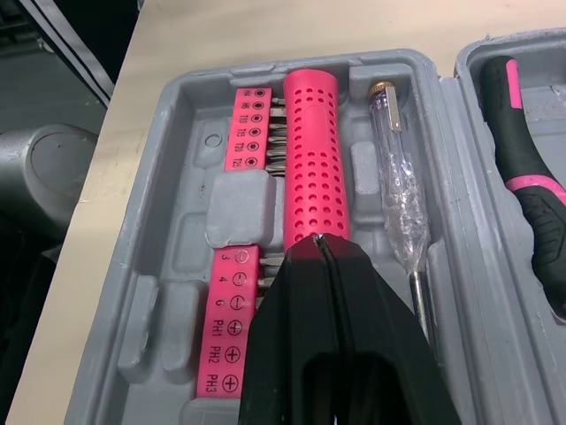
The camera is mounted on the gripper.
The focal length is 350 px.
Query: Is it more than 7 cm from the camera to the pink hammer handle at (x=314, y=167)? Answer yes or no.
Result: Yes.
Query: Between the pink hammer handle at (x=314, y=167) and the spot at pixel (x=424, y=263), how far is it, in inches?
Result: 2.0 in.
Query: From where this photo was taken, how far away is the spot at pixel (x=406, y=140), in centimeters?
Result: 14.1 cm.
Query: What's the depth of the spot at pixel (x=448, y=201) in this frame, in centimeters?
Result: 12.0 cm.
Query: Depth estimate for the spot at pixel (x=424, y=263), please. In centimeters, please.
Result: 11.5 cm.
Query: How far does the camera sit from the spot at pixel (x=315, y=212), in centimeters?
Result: 12.4 cm.
